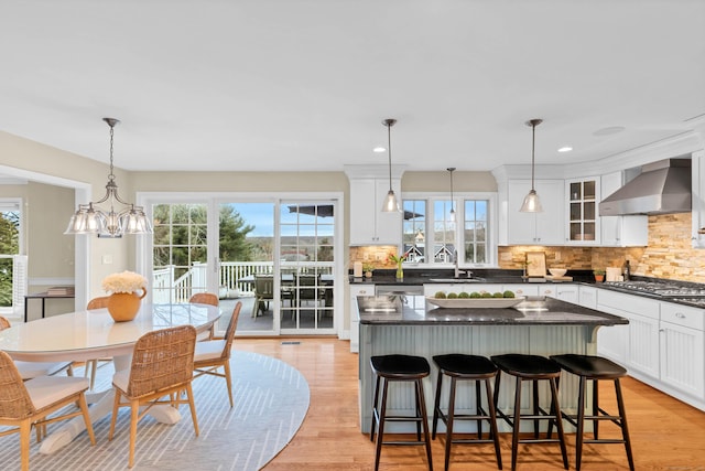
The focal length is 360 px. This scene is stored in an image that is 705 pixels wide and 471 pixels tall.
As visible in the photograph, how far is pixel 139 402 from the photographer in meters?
2.32

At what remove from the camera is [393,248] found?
511 centimetres

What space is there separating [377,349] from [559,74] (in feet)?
7.05

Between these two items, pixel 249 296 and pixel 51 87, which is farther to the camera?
pixel 249 296

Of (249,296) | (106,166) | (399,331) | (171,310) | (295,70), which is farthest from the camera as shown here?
(249,296)

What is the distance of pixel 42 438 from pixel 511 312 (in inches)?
135

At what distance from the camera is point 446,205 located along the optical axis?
524 centimetres

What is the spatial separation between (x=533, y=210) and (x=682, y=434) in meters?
1.92

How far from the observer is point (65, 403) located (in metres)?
2.29

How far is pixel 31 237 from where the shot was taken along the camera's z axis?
477 cm

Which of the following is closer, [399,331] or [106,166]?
[399,331]

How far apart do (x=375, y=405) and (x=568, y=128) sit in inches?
112

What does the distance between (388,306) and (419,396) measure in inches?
29.5

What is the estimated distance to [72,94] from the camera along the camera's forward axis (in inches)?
96.3

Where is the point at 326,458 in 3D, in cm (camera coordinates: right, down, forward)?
(-17, 145, 236)

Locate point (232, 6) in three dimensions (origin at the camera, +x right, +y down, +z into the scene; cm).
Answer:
(-51, -98, 156)

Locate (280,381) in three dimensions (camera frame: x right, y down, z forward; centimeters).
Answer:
(-71, 143, 358)

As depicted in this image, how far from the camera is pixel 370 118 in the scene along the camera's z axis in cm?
296

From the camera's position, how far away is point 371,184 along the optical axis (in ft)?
15.9

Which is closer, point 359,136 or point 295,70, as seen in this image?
point 295,70

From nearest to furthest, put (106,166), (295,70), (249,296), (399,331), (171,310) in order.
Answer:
(295,70) < (399,331) < (171,310) < (106,166) < (249,296)

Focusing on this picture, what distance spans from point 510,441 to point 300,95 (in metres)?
2.83

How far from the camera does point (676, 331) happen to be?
3102 millimetres
